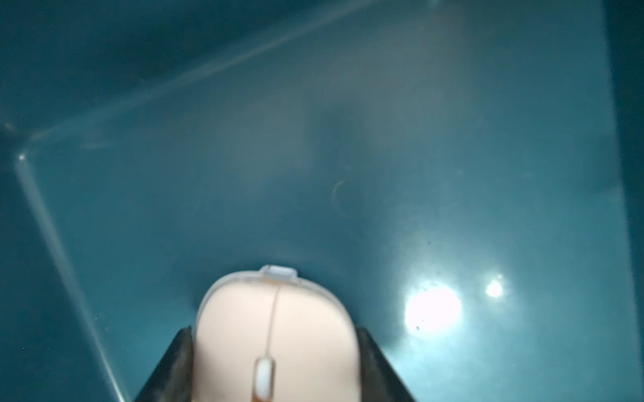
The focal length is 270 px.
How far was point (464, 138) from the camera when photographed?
0.287 feet

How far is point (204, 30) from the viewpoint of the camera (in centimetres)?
7.7

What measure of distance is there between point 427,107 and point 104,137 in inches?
4.46

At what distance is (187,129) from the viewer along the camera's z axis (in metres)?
0.092

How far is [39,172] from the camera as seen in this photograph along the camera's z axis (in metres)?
0.096

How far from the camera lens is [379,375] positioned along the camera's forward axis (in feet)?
0.246

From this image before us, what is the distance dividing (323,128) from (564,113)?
66mm

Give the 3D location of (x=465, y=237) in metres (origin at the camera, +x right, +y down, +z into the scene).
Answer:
(0.045, 0.011, 0.094)

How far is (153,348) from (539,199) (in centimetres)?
15.3

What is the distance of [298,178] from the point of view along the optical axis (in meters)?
0.094

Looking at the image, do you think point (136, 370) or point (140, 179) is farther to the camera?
point (136, 370)

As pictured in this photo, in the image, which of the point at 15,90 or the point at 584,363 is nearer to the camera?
the point at 15,90

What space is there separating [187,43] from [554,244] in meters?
0.126

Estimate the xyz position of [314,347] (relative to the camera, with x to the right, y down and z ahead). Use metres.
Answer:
(-0.003, 0.041, 0.084)

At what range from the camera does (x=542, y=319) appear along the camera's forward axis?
0.323 ft

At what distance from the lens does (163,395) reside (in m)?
0.063

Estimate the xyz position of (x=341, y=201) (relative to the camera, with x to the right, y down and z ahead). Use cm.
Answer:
(0.6, 0.0, 9.5)

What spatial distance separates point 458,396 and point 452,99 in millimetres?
96

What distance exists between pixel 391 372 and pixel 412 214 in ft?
0.142

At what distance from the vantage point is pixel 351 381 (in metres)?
0.085
